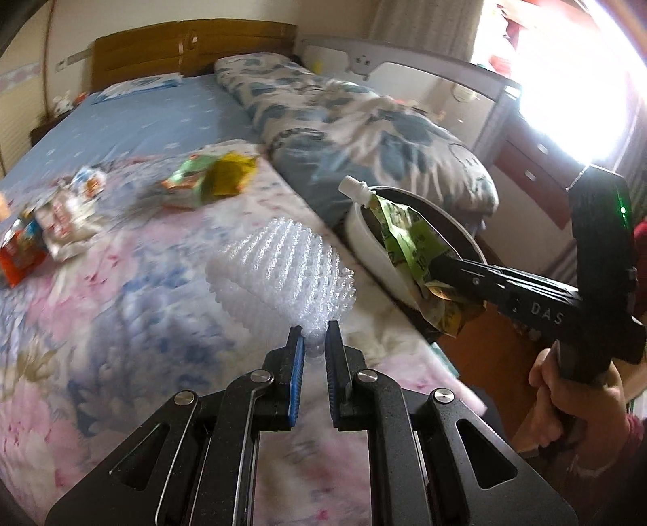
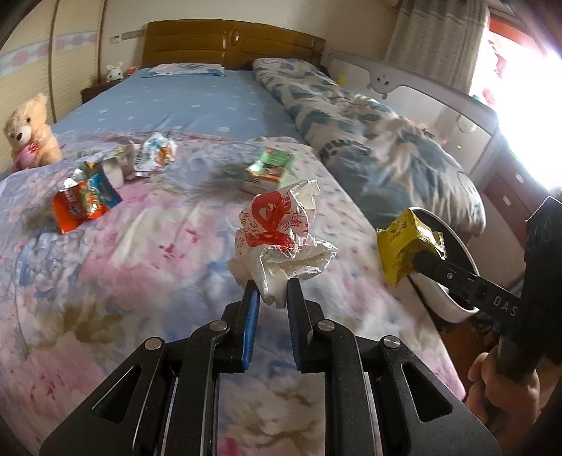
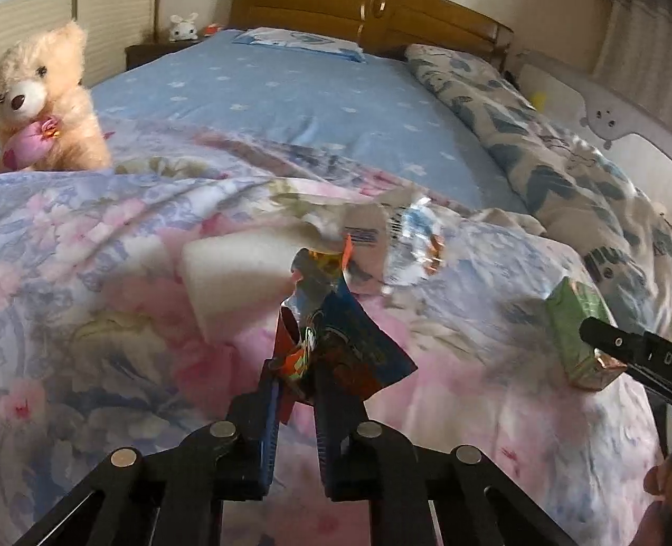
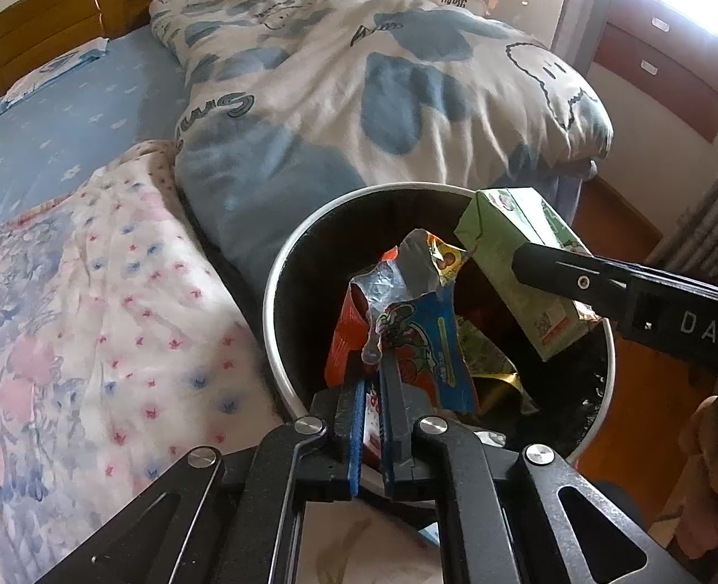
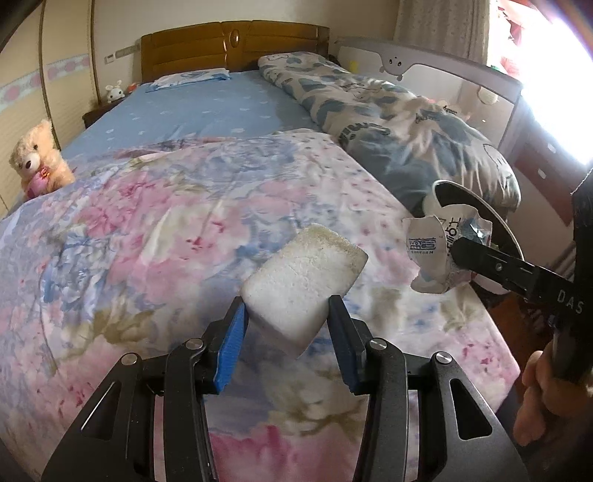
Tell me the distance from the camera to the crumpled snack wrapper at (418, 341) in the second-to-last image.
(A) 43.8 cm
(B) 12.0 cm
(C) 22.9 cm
(B) 12.0 cm
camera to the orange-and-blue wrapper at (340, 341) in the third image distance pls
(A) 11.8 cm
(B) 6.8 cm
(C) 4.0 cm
(A) 11.8 cm
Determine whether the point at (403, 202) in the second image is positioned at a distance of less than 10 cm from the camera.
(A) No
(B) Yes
(A) No
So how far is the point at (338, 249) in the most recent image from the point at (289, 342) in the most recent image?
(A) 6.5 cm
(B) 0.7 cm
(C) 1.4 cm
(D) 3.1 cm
(A) 6.5 cm
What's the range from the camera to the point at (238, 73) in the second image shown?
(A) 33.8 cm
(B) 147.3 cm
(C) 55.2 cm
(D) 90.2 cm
(B) 147.3 cm
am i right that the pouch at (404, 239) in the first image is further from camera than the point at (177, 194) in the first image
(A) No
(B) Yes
(A) No
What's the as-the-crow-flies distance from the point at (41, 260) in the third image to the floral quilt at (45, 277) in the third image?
1.9 cm
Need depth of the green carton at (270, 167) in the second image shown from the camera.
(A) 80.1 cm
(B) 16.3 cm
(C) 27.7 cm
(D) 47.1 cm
(C) 27.7 cm
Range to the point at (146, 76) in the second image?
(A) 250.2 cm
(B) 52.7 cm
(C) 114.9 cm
(C) 114.9 cm
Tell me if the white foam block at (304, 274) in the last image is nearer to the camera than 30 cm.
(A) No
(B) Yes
(B) Yes
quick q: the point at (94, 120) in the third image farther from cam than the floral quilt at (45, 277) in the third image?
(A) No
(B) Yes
(B) Yes
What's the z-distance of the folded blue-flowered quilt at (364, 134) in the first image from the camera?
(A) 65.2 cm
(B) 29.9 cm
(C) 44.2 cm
(C) 44.2 cm
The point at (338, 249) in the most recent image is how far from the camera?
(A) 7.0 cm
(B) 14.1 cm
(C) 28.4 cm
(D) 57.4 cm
(B) 14.1 cm
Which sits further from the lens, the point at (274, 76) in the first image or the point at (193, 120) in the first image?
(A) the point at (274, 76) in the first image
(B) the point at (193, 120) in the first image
(A) the point at (274, 76) in the first image
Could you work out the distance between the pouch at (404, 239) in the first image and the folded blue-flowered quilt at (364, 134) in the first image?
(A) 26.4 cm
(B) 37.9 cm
(B) 37.9 cm
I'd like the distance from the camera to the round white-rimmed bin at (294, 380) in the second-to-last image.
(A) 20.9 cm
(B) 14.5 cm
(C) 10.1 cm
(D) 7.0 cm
(B) 14.5 cm
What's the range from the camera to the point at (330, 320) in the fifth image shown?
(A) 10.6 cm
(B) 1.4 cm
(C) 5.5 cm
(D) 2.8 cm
(A) 10.6 cm
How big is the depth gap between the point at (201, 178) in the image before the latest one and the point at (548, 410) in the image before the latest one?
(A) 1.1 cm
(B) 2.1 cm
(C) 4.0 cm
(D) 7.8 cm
(D) 7.8 cm
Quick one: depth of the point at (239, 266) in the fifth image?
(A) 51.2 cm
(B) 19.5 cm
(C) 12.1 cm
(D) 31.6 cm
(B) 19.5 cm
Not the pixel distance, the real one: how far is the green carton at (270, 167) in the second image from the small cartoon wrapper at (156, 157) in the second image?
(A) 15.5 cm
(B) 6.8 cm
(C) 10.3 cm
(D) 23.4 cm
(A) 15.5 cm
